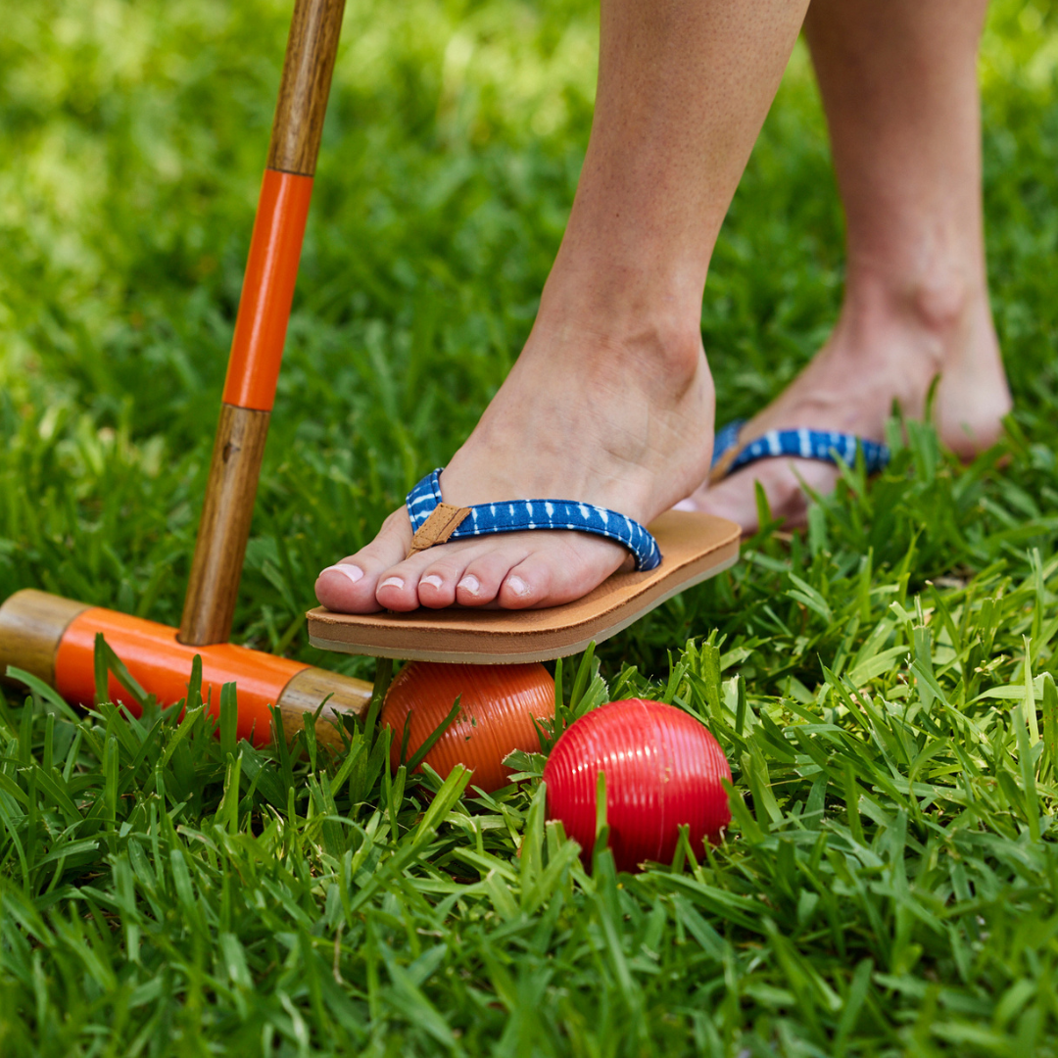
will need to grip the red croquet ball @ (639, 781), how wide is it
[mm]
About 70 millimetres.
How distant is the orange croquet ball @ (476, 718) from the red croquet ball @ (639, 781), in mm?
About 91 millimetres.
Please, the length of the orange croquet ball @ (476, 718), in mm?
About 72 millimetres.
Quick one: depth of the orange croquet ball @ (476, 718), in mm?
About 733 millimetres.
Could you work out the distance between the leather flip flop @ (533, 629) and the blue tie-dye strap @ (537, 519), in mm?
About 64 millimetres.
